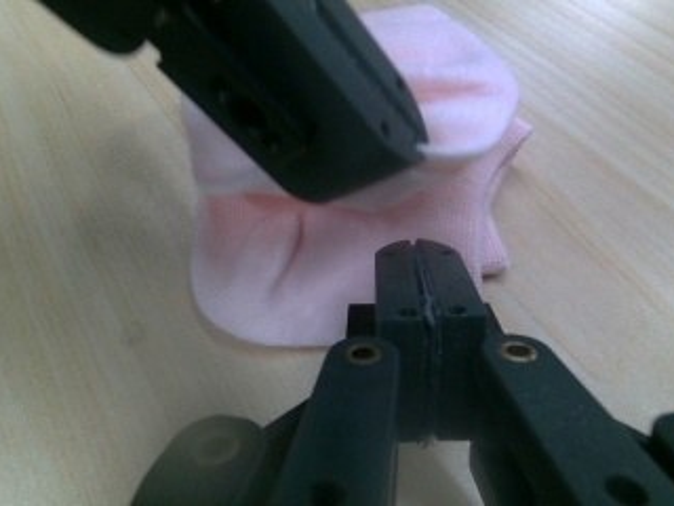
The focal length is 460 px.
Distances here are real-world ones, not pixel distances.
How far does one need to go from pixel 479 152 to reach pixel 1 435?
0.382 feet

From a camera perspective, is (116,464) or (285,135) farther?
(116,464)

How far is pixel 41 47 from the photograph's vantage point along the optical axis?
0.181 m

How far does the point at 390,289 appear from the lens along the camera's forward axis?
0.239ft

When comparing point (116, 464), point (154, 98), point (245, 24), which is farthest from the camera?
point (154, 98)

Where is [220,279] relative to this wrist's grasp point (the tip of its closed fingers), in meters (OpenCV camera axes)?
(-0.048, 0.000, 0.009)

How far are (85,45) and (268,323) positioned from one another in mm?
143

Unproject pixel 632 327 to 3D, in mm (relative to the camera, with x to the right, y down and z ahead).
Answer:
(74, 19, 108)

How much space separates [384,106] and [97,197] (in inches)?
4.00

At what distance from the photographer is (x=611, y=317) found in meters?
0.110

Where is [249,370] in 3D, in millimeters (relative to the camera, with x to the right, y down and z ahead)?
(-20, 27, 109)

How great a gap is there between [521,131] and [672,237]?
0.052m

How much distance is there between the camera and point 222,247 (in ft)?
0.406

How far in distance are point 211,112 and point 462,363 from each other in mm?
55

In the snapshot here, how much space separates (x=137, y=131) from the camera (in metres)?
0.154

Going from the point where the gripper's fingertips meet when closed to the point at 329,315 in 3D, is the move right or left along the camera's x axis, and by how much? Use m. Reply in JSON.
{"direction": "left", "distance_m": 0.020}

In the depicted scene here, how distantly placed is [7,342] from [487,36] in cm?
18.6

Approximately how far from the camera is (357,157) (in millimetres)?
75

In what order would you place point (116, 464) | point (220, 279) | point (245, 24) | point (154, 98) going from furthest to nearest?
point (154, 98) → point (220, 279) → point (116, 464) → point (245, 24)

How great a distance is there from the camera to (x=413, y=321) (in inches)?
2.51

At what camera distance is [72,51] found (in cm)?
18.0

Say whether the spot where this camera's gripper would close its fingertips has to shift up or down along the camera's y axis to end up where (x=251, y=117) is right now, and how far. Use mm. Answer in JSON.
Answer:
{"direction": "up", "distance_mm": 28}

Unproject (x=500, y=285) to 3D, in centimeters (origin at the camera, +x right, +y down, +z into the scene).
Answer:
(4.2, 0.8, 11.5)

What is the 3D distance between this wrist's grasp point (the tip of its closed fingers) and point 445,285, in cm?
3.9

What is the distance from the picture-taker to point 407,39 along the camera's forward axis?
0.415ft

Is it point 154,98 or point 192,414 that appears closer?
point 192,414

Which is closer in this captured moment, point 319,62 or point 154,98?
point 319,62
